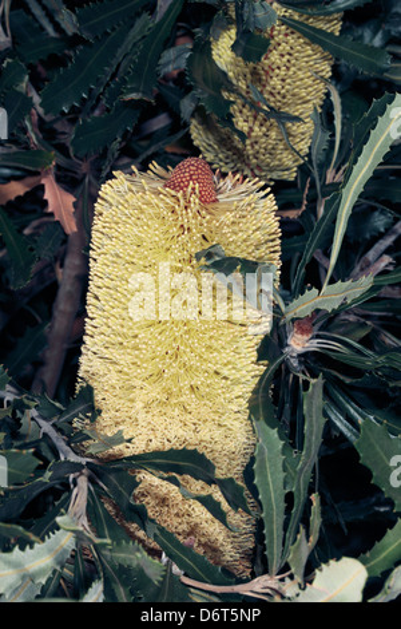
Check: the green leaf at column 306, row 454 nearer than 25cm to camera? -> No
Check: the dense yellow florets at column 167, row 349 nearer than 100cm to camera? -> Yes
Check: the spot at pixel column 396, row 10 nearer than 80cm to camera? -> Yes
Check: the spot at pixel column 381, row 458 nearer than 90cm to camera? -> Yes
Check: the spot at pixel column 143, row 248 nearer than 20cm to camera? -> No
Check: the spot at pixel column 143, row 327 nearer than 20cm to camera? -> No
